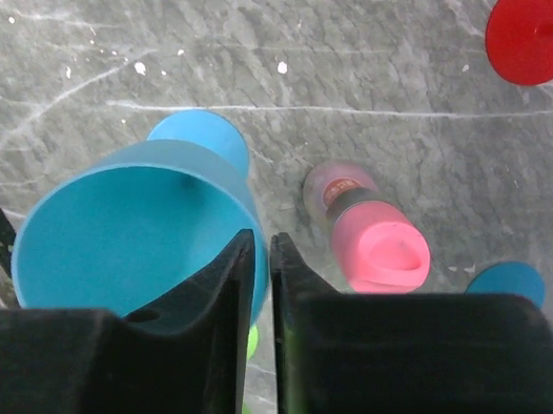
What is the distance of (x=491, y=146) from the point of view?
31.0 cm

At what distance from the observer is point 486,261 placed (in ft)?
1.13

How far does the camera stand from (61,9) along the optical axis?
9.99 inches

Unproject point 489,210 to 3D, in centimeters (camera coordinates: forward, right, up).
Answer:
(32.9, 17.1, -0.3)

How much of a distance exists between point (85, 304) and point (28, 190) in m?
0.17

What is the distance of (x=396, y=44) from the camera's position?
0.911ft

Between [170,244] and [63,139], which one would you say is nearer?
[170,244]

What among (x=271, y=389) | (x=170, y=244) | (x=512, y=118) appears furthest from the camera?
(x=271, y=389)

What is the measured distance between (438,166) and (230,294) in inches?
10.06

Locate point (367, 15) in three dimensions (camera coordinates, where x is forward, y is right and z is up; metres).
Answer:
(0.270, 0.061, 0.128)

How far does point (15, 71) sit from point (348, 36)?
22.1 centimetres

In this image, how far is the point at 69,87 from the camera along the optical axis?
27.0 cm

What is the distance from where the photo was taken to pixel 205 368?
6.5cm

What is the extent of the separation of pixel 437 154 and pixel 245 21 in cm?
17.0

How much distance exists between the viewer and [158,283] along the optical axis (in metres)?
0.20

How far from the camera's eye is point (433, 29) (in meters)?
0.28

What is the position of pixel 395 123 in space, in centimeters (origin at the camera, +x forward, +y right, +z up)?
(29.7, 8.7, 6.1)

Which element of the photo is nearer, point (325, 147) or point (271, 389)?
point (325, 147)

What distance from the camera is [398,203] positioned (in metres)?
0.32

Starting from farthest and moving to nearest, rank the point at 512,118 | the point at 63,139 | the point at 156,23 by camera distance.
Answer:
the point at 512,118 → the point at 63,139 → the point at 156,23

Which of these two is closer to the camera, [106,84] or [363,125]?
[106,84]

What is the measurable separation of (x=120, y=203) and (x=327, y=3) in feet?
0.60

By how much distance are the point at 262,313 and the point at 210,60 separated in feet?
0.66
